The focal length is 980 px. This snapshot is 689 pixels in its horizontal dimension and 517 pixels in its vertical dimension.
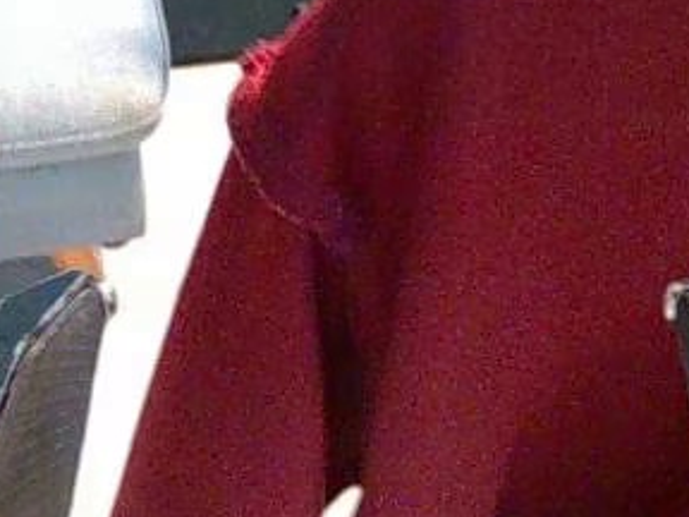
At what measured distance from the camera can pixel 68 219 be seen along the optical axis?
2.930ft

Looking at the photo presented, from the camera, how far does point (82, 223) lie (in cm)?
90.9

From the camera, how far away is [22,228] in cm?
88.2

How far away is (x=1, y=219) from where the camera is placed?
2.821ft

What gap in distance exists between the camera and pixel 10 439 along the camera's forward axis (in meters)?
0.082

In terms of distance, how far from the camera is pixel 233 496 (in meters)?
0.221

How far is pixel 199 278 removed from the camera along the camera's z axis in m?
0.187
